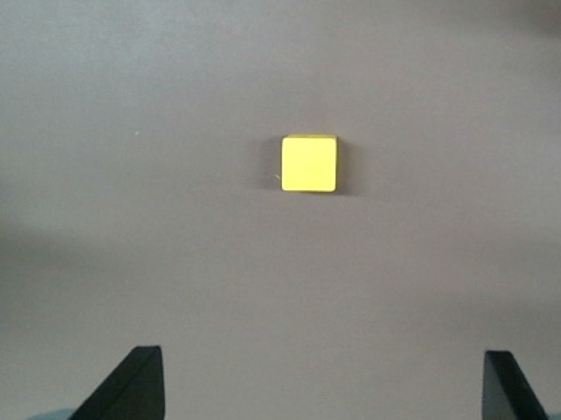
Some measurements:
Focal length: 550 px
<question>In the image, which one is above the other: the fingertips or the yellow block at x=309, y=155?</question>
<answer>the yellow block at x=309, y=155</answer>
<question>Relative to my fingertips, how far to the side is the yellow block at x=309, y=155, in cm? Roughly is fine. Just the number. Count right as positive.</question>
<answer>-4</answer>
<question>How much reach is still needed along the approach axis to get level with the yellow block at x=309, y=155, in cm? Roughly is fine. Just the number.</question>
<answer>34</answer>
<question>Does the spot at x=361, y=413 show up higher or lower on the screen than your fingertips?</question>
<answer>lower</answer>
